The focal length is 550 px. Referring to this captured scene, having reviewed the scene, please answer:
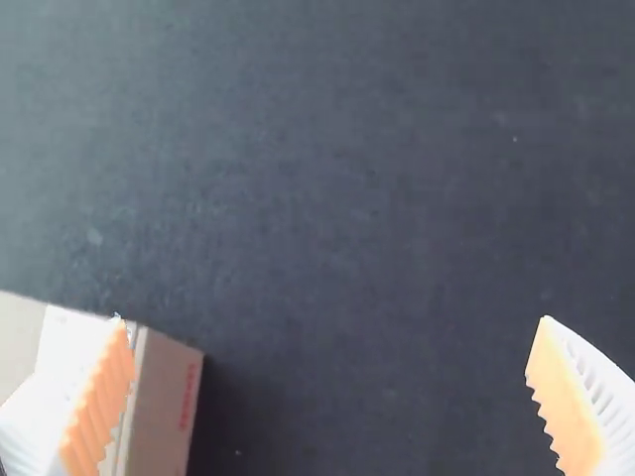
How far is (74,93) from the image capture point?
0.48 metres

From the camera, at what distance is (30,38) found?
0.53m

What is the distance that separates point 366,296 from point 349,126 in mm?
132

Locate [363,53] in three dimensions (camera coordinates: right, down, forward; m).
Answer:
(0.032, -0.164, 0.428)

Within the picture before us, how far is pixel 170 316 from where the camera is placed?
0.38 metres

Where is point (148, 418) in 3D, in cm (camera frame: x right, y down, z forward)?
(-10.3, 9.9, 29.1)

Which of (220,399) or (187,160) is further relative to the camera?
(187,160)

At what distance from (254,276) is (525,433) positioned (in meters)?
0.22

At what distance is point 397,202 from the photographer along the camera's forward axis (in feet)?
1.25

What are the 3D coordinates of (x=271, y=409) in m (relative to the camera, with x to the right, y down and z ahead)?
(-0.036, 0.106, 0.350)

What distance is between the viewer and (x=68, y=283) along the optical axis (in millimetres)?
408

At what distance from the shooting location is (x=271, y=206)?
0.40 metres

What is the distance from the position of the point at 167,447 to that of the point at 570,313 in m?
0.28

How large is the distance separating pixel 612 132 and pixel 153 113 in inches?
15.30

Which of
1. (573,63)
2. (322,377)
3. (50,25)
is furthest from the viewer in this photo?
(50,25)

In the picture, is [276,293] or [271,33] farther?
[271,33]

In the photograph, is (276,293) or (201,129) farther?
(201,129)

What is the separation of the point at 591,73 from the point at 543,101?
0.205ft

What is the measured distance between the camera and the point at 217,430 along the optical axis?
35.1cm

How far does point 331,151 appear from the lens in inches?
15.86

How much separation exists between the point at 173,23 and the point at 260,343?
33.0 cm

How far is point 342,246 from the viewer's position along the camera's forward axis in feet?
1.24

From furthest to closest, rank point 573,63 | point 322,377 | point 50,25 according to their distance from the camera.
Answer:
point 50,25 → point 573,63 → point 322,377
